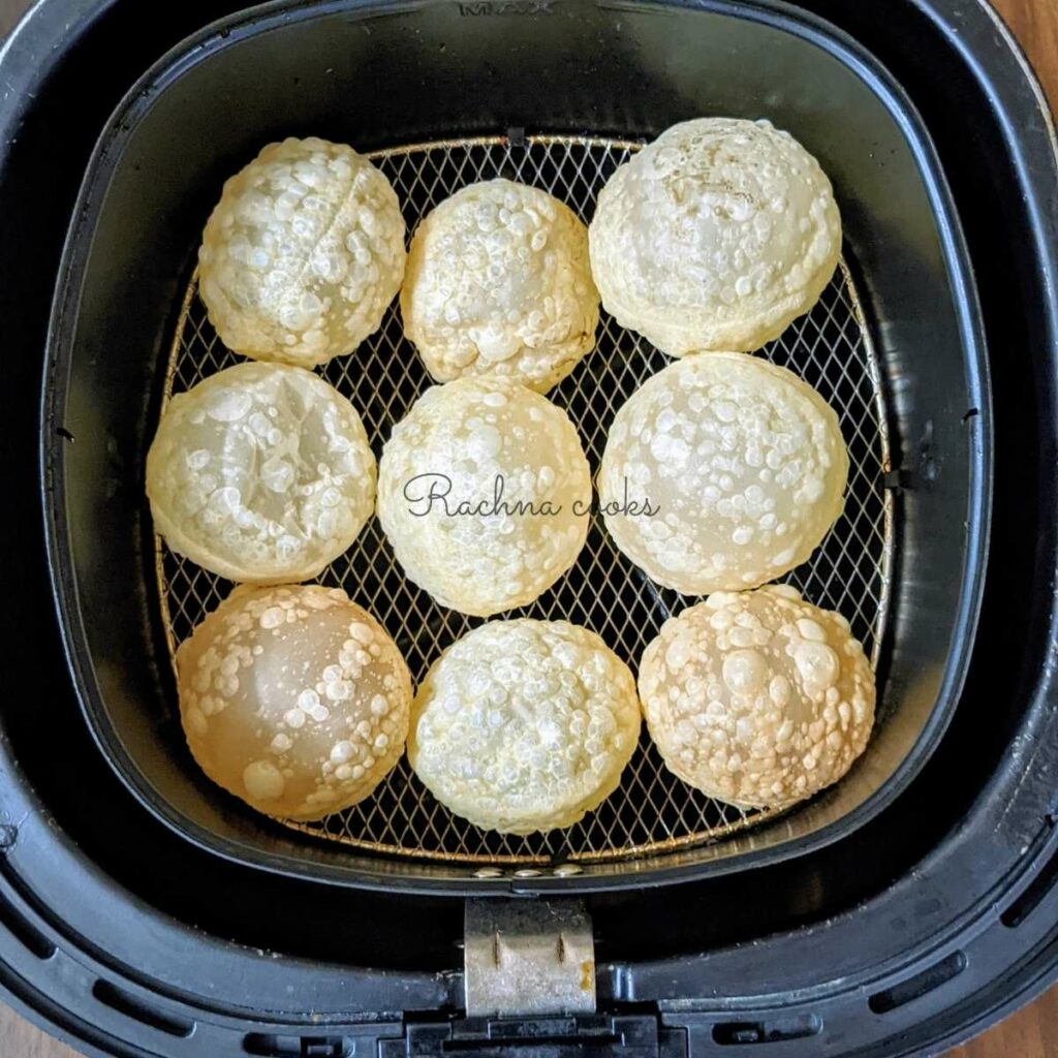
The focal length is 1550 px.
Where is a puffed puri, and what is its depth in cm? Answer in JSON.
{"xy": [715, 236], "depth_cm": 36.7}
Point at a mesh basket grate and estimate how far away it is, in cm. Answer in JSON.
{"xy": [597, 565], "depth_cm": 40.5}
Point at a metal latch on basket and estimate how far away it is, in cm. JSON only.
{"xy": [528, 958], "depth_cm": 32.9}
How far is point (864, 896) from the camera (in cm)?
34.3
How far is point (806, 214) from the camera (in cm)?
37.1
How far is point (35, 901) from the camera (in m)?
0.33
